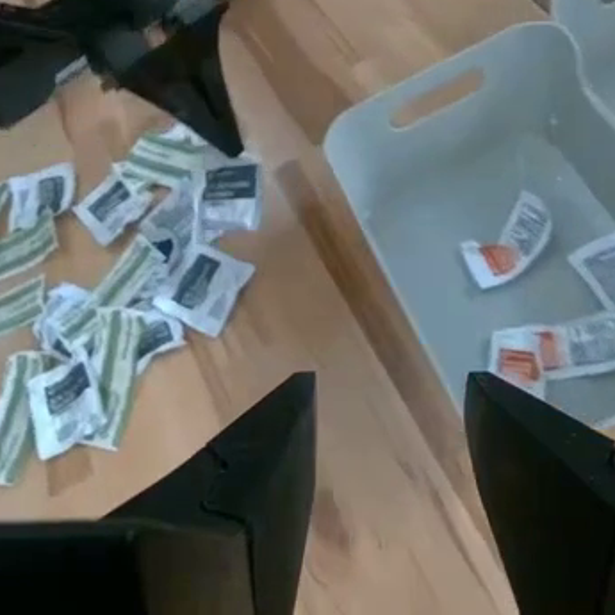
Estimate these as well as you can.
Ignoring the half of the frame that the white printed packet at x=196, y=296 is in, which half remains to look at, right or left? Answer in JSON. Answer: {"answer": "right"}
After mirroring the image horizontally, which of the two has the larger x coordinate, the green-striped packet at x=6, y=453 or the white printed packet at x=196, y=296? Answer in JSON. Answer: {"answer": "the green-striped packet"}
Splitting the image down the middle, would the left piece hold less or more of the green-striped packet at x=6, y=453 than the right piece? Answer in JSON. Answer: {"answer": "more"}
